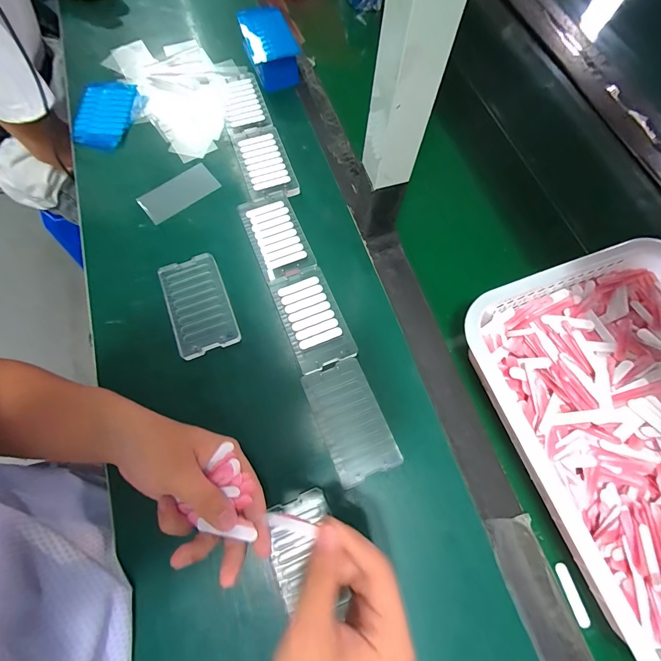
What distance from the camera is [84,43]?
0.62 metres

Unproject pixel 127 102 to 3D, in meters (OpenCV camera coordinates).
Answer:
(-0.310, -0.348, 0.538)

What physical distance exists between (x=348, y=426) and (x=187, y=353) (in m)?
0.20

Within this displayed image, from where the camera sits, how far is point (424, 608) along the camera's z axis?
326 mm

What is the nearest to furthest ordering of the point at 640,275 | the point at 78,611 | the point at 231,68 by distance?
the point at 78,611
the point at 640,275
the point at 231,68

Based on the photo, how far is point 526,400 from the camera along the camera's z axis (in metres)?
0.35

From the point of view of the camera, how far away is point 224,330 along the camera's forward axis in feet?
1.32

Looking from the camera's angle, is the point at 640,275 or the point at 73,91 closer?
the point at 640,275

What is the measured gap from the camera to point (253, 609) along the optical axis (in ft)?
1.07

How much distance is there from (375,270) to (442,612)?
360mm

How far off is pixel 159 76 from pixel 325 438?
609 mm

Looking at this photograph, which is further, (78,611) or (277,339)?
(277,339)

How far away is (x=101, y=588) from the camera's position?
301 millimetres

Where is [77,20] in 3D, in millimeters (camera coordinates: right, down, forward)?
(-434, -532, 605)

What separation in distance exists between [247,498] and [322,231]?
35.2cm

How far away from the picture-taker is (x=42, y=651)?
0.26 metres

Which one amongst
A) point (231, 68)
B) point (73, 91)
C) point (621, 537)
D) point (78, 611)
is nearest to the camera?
point (78, 611)

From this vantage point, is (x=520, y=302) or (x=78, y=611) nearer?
(x=78, y=611)

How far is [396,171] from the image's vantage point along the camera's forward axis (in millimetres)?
359

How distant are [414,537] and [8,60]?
732 millimetres

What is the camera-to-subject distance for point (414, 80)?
272 millimetres

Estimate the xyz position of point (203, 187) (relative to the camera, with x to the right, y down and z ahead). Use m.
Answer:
(-0.176, -0.197, 0.486)

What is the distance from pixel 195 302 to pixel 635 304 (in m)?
0.49
